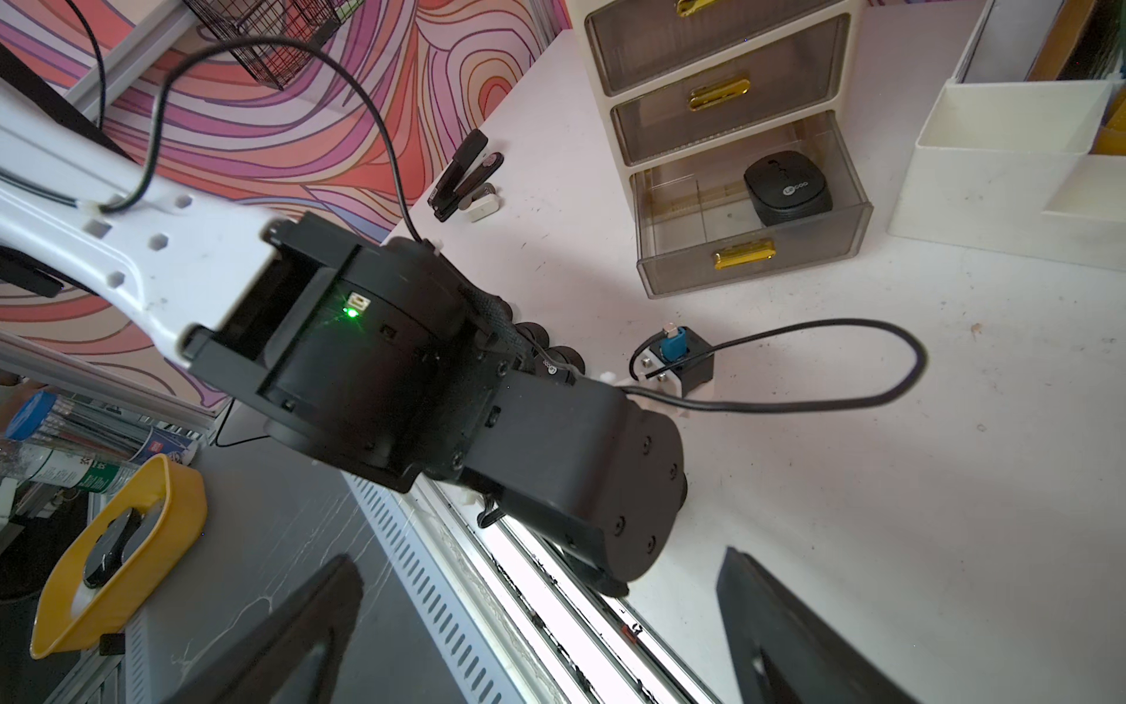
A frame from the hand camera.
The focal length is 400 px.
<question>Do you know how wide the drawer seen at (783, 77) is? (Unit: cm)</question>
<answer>The drawer seen at (783, 77): about 6.0 cm.</answer>
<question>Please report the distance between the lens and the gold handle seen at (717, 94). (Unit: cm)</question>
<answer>I'd estimate 36.5 cm.</answer>
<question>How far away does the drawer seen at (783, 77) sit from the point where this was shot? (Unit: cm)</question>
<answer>35.5 cm, roughly.</answer>
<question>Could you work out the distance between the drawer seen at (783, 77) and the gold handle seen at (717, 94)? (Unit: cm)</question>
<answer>Somewhere around 5.7 cm.</answer>
